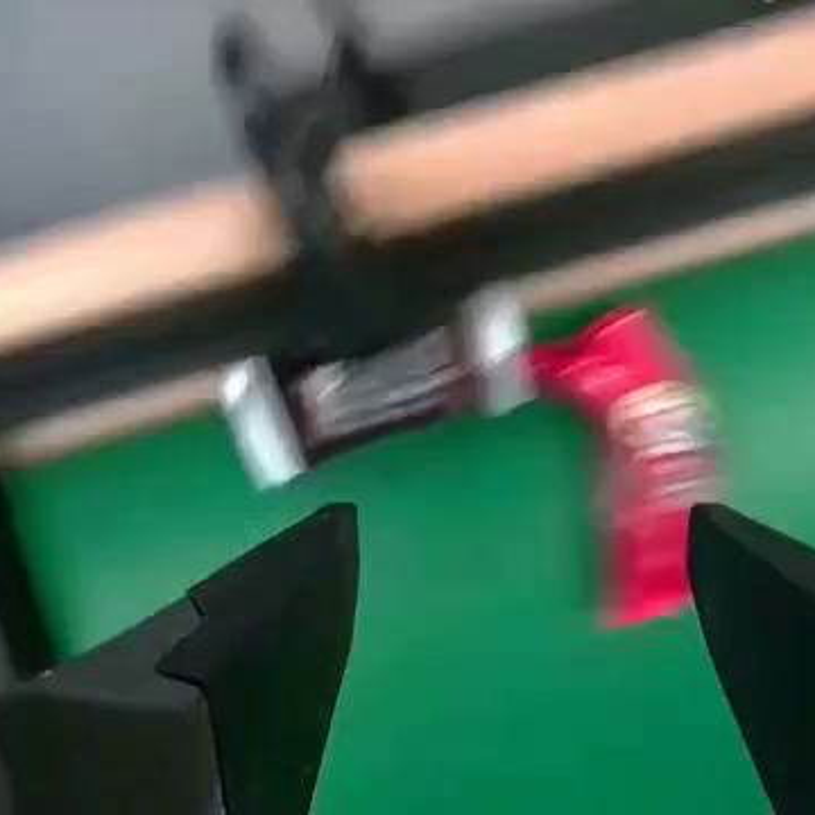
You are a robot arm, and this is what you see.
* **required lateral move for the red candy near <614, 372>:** right
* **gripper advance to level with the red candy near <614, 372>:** 8 centimeters
